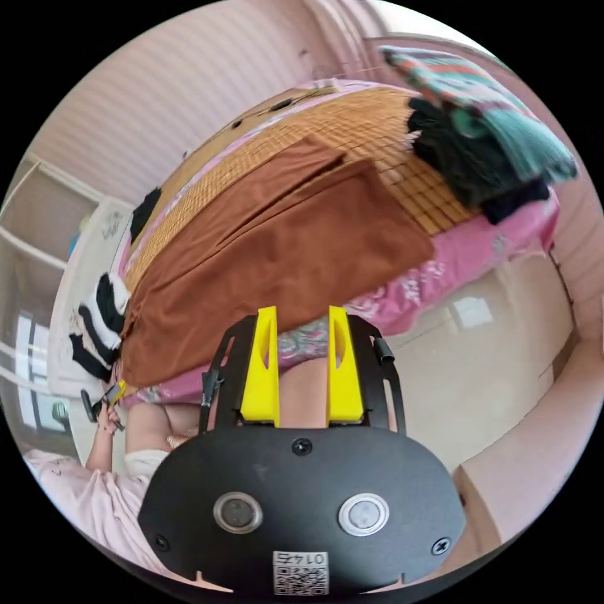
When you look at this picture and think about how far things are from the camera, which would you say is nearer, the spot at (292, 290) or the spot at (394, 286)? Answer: the spot at (394, 286)
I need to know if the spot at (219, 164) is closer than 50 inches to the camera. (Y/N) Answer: Y
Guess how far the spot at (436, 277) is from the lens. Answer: 8.4 inches
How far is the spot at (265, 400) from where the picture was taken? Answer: 2.5 inches
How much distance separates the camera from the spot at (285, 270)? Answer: 11.3 inches
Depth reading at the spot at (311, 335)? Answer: 10.9 inches
